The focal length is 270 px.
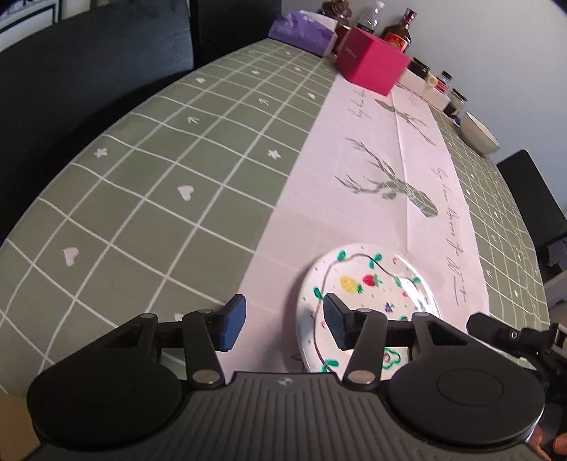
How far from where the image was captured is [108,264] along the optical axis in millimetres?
150

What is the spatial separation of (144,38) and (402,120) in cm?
48.0

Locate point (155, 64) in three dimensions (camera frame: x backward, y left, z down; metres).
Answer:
(-0.271, 0.176, -0.234)

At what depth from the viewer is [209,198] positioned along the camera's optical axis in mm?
208

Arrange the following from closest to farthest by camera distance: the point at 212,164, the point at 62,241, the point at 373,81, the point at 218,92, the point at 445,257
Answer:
the point at 62,241, the point at 212,164, the point at 445,257, the point at 218,92, the point at 373,81

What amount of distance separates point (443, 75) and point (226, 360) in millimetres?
951

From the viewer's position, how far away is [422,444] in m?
0.035

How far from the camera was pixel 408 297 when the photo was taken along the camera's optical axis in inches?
8.36

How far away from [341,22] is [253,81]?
1.670 ft

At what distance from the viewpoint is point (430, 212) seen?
309 millimetres

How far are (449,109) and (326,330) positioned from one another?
2.888 ft

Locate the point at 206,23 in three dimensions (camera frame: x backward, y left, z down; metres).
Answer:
(-0.340, 0.137, -0.379)

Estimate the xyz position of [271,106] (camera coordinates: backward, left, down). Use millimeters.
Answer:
(-316, 17, -170)

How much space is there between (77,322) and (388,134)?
1.521 feet

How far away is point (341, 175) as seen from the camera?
282 mm

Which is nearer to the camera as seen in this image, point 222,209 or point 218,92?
point 222,209

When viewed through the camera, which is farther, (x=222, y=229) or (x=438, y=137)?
(x=438, y=137)

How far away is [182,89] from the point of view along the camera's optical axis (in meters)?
0.284

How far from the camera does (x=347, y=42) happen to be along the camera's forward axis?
0.475m

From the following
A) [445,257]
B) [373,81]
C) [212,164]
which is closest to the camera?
[212,164]

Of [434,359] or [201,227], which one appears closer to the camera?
[434,359]

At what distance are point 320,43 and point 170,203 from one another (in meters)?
0.561

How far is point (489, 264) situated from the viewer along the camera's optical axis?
0.310 meters
